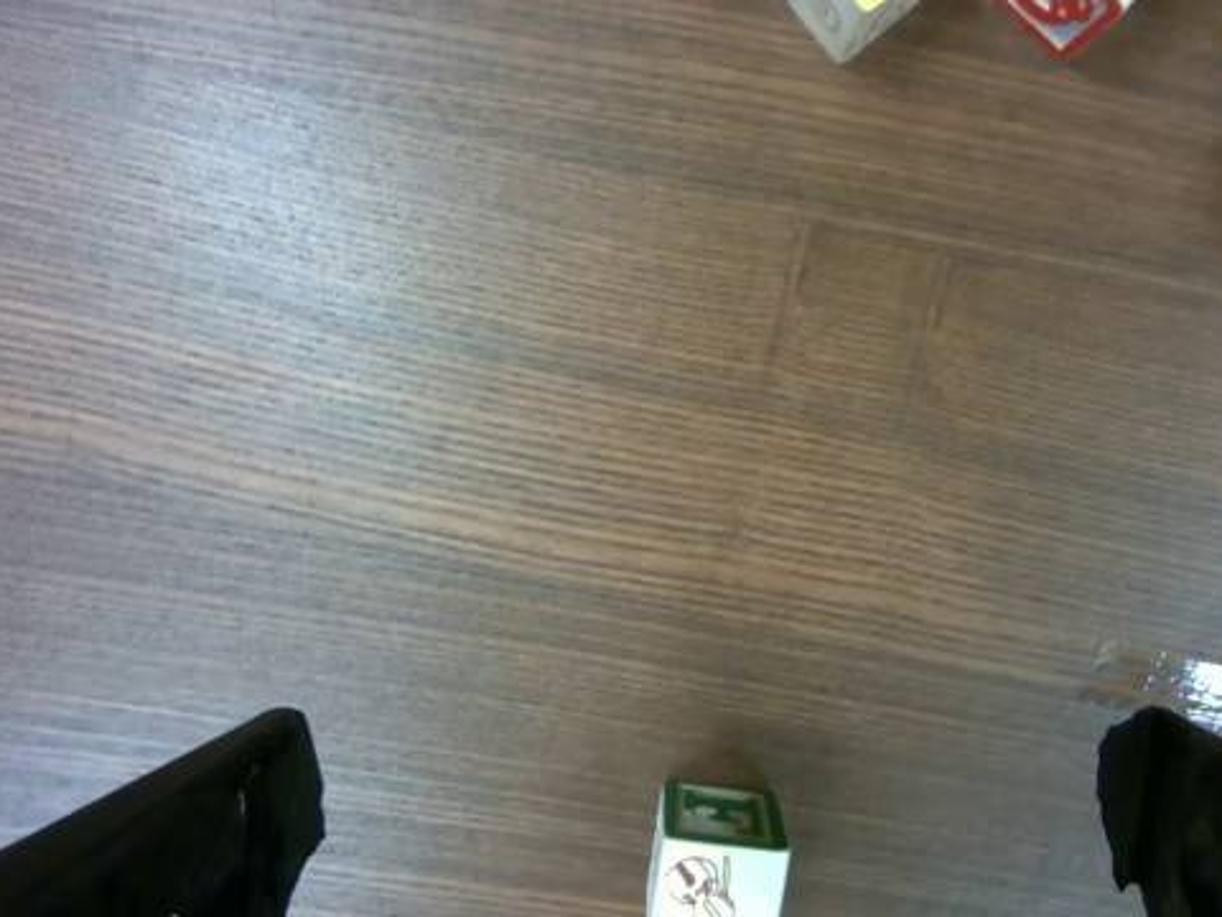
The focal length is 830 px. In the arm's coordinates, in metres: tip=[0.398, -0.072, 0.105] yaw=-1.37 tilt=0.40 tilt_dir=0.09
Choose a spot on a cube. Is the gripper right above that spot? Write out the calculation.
Cube: at (719, 862)
Going straight down, the gripper lands at: (700, 567)
Gap right in the image ≈ 0.005 m
Gap up in the image ≈ -0.062 m
Image right, in the arm's axes = (cos(yaw), sin(yaw)) = (cos(-1.37), sin(-1.37)) = (0.199, -0.980)
Image up, in the arm's axes = (-sin(yaw), cos(yaw)) = (0.980, 0.199)
Move = gap right × image right + gap up × image up = 0.005 × (0.199, -0.980) + (-0.062) × (0.980, 0.199) = (-0.060, -0.017) m
New position = tip + move = (0.398, -0.072) + (-0.060, -0.017) = (0.338, -0.089) m
Length of the move = √((-0.060)² + (-0.017)²) = 0.062 m
Lined up (within 0.02 m)? 0.062 ≥ 0.02, so no
